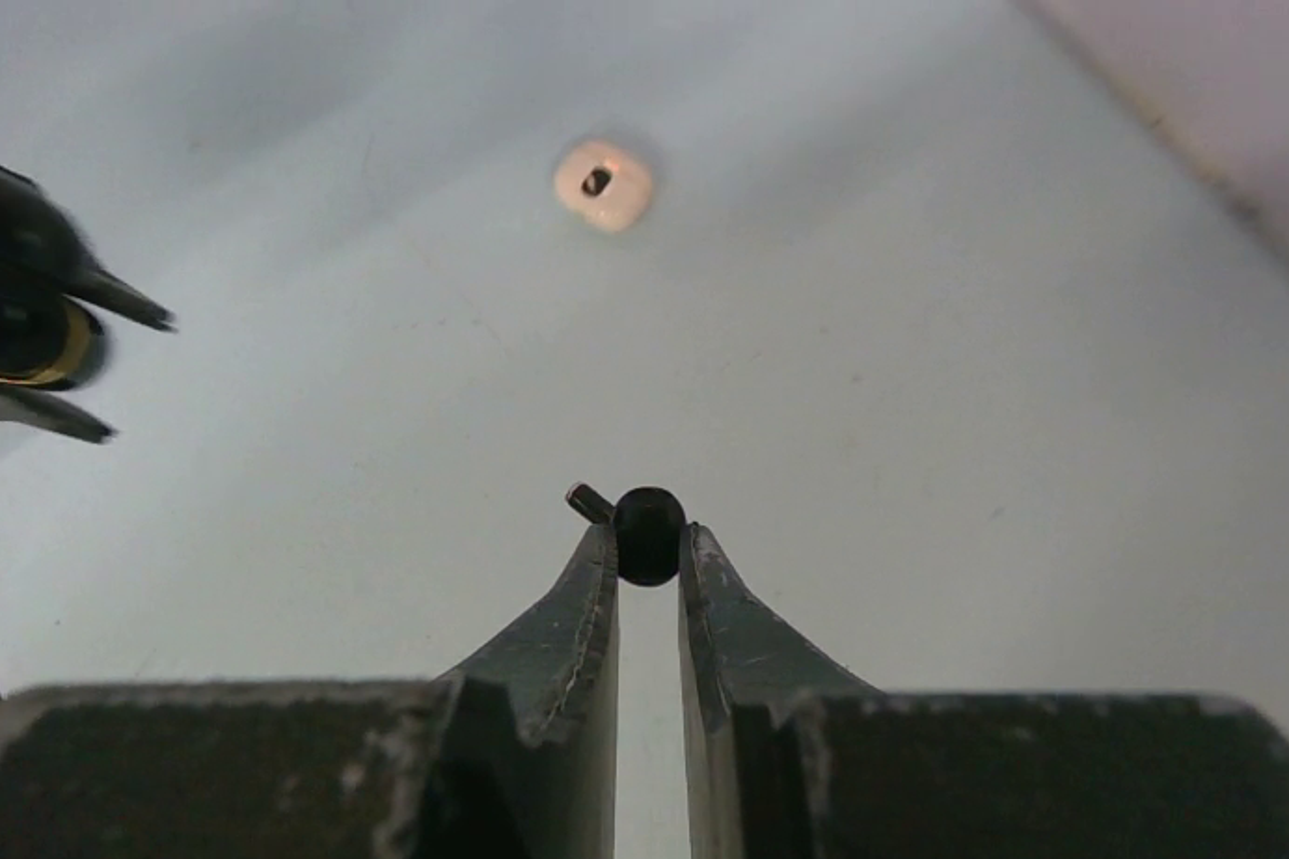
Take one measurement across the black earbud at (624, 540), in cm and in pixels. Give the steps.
Actual span ≈ 1.6 cm
Opposite edges: (623, 577), (627, 492)
Span in the image = √((627 − 623)² + (577 − 492)²) = 85 px
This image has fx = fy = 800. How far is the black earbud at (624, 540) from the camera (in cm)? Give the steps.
Depth = focal length × actual span ÷ span in the image = 800 × 1.6 ÷ 85 = 15.1 cm
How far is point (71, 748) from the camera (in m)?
0.033
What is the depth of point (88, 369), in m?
0.179
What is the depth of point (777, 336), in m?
0.453
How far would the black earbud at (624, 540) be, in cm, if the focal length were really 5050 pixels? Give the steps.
Depth = focal length × actual span ÷ span in the image = 5050 × 1.6 ÷ 85 = 95.1 cm
